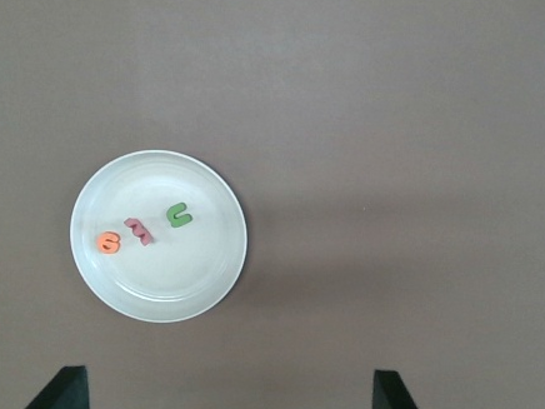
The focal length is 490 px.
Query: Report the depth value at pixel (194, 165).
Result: 532mm.
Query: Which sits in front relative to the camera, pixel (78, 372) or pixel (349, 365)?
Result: Pixel (78, 372).
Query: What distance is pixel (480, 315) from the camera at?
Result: 568mm.
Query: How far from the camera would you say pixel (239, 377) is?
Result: 589mm.
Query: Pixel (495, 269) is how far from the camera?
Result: 559mm.
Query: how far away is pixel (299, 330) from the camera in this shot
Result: 577mm.
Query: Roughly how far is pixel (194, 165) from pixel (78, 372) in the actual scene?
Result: 401mm.
